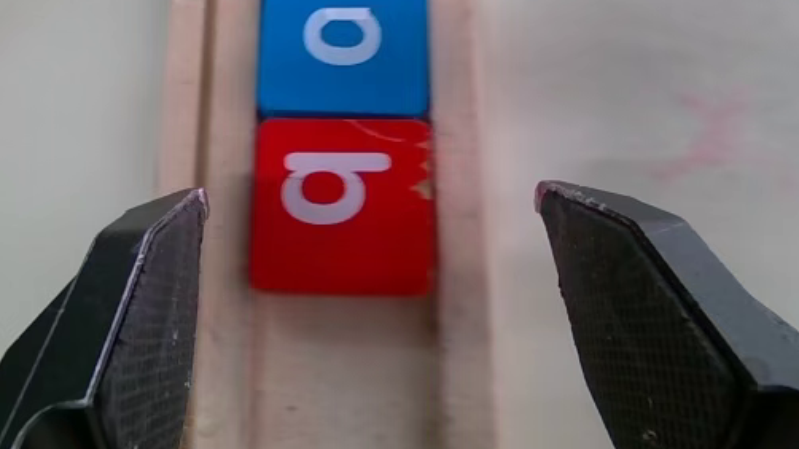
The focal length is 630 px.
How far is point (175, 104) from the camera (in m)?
0.127
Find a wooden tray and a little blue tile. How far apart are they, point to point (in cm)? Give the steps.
Wooden tray: at (341, 427), depth ≈ 11.0 cm
Little blue tile: at (344, 26), depth ≈ 12.6 cm
Gap across the image ≈ 7.4 cm
Depth gap = 12.6 − 11.0 = 1.6 cm
Total distance = √(gap across the image² + depth gap²) = √(7.4² + 1.6²) = 7.6 cm
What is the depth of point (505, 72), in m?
0.126
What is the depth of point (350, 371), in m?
0.113
